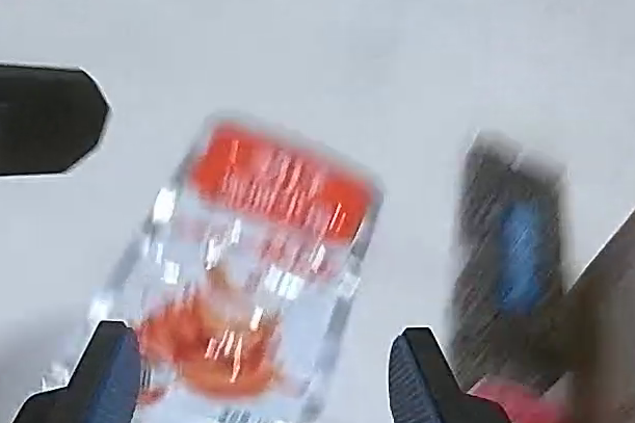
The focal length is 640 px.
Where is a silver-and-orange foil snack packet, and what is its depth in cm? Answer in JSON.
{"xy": [247, 302], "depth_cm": 18.4}
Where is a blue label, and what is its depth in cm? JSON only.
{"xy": [516, 262], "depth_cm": 20.2}
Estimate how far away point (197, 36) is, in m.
0.279
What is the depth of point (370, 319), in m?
0.194
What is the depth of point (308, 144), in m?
0.242
